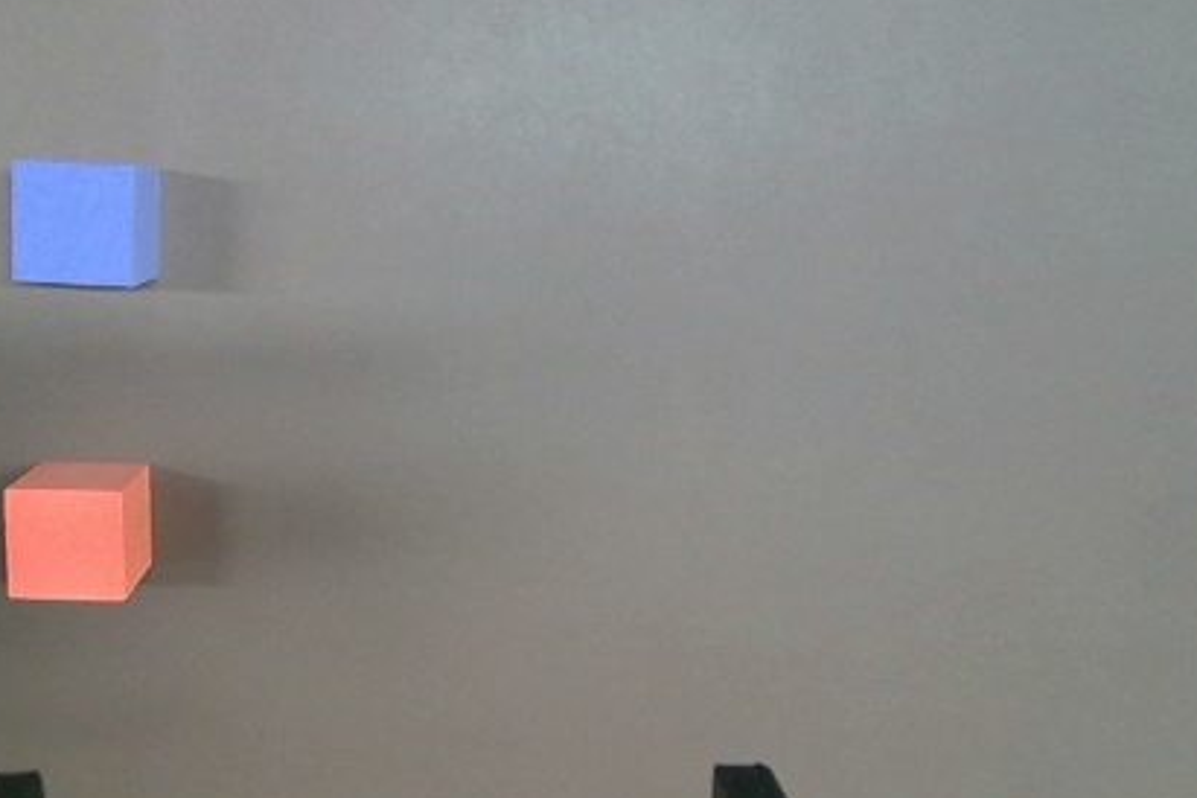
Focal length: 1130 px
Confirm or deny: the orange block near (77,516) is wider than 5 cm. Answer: yes
